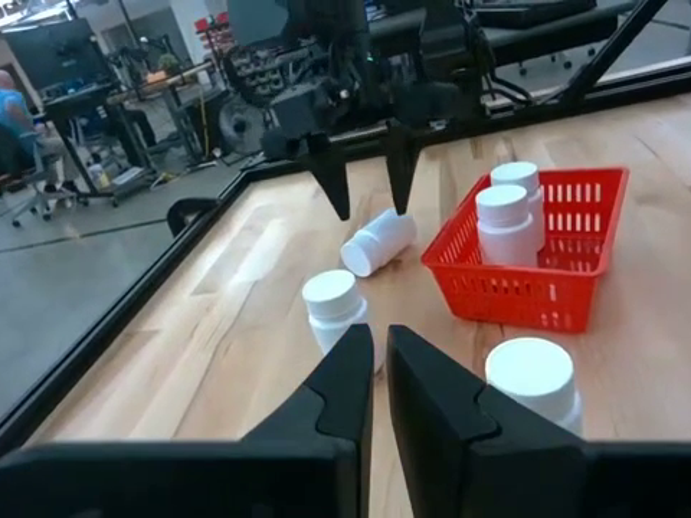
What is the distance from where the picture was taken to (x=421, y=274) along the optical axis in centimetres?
42.1

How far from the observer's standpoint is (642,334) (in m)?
0.297

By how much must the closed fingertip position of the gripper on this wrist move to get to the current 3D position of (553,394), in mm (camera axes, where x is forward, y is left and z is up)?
(70, -72, -32)

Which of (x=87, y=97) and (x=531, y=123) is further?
(x=87, y=97)

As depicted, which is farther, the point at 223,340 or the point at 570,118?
the point at 570,118

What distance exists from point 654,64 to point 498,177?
0.510 meters

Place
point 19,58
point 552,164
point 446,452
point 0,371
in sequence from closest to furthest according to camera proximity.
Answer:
point 446,452, point 552,164, point 0,371, point 19,58

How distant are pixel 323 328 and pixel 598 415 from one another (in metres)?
0.167

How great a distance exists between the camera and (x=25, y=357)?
1.893 metres

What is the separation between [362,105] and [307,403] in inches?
12.73

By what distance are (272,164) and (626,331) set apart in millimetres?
602

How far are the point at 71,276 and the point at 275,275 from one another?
242.0 centimetres

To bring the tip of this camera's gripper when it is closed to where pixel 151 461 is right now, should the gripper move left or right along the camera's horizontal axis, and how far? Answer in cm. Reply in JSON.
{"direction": "left", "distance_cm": 2.2}

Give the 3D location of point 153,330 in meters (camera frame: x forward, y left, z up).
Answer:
(0.470, 0.196, -0.073)

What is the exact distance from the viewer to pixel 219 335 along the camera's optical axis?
42.8cm

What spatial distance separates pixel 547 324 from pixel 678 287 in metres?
0.098

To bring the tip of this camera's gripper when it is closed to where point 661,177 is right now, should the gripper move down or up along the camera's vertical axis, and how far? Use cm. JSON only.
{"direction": "up", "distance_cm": 9.8}

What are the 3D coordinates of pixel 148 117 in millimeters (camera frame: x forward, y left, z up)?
(3657, 1559, 1123)

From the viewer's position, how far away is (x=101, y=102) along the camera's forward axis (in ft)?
11.332

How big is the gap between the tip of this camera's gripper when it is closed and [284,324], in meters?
0.313

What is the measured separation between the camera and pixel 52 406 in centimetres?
40.4

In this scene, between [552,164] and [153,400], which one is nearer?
[153,400]

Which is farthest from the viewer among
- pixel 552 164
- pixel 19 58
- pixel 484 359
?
pixel 19 58

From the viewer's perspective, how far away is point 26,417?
0.386 metres

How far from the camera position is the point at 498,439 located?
0.058 meters

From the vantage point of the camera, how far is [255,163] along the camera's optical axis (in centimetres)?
80.9

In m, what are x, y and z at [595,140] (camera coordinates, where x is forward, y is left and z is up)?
(0.570, -0.303, 0.144)
